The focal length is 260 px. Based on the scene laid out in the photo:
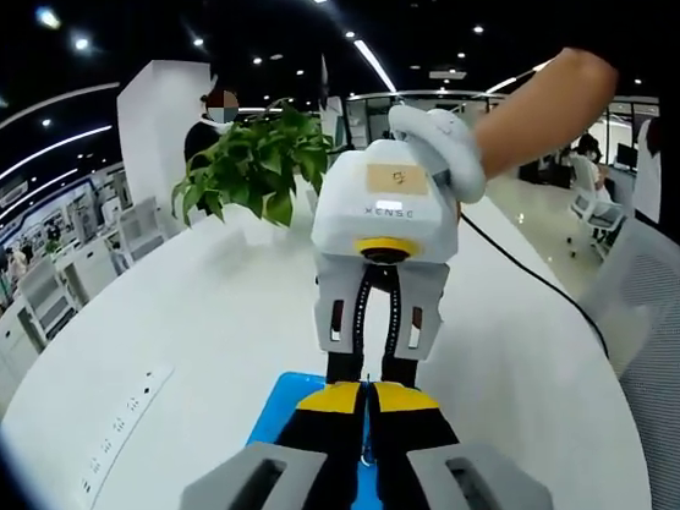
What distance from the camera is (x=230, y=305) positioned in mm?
417

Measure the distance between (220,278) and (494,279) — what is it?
0.530 meters

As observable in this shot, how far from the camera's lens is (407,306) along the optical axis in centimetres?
15.5

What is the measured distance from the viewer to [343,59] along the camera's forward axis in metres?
3.730

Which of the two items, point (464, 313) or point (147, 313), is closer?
point (464, 313)

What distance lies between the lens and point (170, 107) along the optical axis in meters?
2.320

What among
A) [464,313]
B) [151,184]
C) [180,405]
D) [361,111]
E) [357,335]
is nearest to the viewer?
[357,335]

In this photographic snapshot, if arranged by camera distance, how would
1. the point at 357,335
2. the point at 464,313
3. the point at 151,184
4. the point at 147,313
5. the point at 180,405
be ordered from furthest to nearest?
the point at 151,184 > the point at 147,313 > the point at 464,313 > the point at 180,405 > the point at 357,335

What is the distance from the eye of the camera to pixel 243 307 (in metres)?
0.404

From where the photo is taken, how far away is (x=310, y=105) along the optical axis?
4709 millimetres

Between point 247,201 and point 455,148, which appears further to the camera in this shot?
point 247,201

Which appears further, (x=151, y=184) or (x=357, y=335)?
(x=151, y=184)

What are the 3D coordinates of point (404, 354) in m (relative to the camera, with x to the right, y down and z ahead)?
(0.040, 0.062, 0.150)

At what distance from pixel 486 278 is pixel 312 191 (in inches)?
18.96

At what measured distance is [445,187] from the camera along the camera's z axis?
11.2cm

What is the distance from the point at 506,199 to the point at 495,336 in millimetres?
3879

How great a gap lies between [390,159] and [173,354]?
0.397 meters

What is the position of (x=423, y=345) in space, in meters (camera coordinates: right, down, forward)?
(0.052, 0.057, 0.150)

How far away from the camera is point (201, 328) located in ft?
1.204

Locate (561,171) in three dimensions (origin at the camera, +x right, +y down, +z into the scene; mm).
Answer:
(4221, -1701, 3419)

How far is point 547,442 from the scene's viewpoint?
0.125 metres

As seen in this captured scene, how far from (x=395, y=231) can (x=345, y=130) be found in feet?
6.289

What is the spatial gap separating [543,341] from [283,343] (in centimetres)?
33.5
